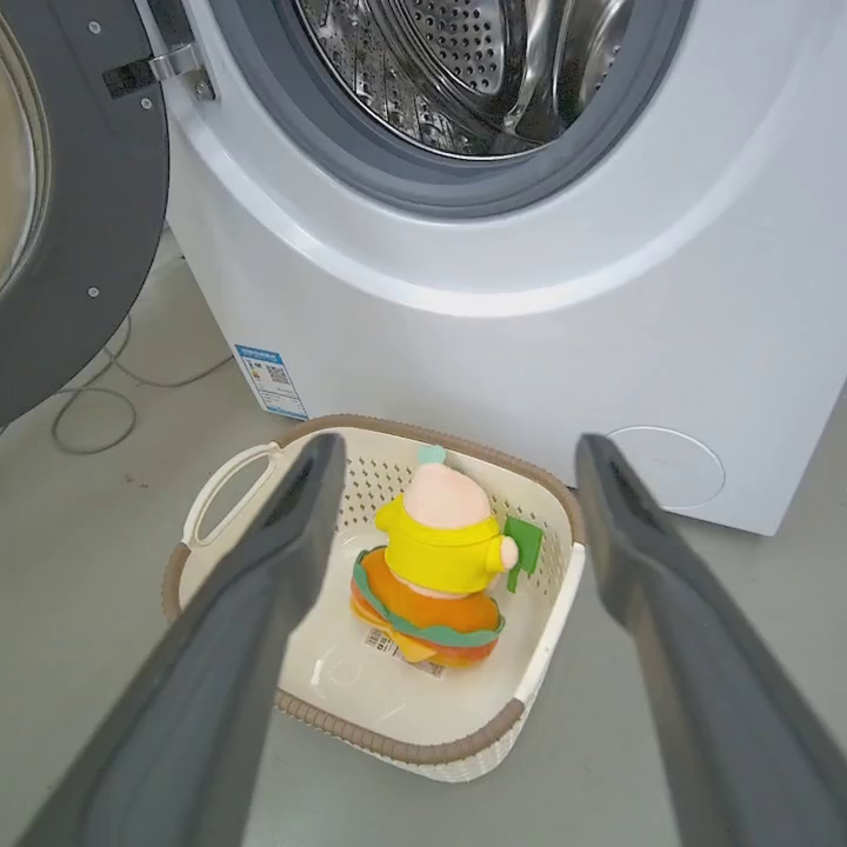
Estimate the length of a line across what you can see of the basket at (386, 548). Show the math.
Actual size: about 24.8 cm
Endpoints: (312, 725), (435, 431)
Size in the image = sqrt((435 - 312)^2 + (725 - 431)^2) = 319 px
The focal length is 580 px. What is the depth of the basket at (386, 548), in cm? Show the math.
Depth = focal length * actual size / size in the image = 580 * 24.8 / 319 = 45.1 cm
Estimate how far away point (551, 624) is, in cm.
35.4
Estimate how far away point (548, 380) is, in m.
0.509
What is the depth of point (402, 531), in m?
0.485
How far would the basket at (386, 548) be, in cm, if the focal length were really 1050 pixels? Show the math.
Depth = focal length * actual size / size in the image = 1050 * 24.8 / 319 = 81.6 cm
